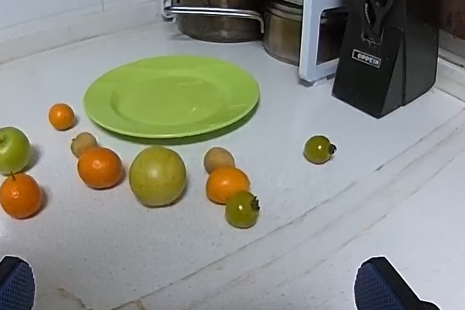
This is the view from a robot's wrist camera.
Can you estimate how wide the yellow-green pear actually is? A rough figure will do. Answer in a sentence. The yellow-green pear has a width of 49 mm.
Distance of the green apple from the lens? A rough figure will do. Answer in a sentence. The distance between the camera and the green apple comes out to 360 mm.
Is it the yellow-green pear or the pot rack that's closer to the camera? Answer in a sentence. The yellow-green pear and the pot rack differ in depth, and the closer of them is the yellow-green pear.
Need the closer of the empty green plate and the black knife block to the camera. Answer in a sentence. The empty green plate and the black knife block differ in depth, and the closer of them is the black knife block.
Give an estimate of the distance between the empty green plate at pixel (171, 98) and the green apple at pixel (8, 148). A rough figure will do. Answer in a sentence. A straight line from the empty green plate to the green apple would be 219 mm long.
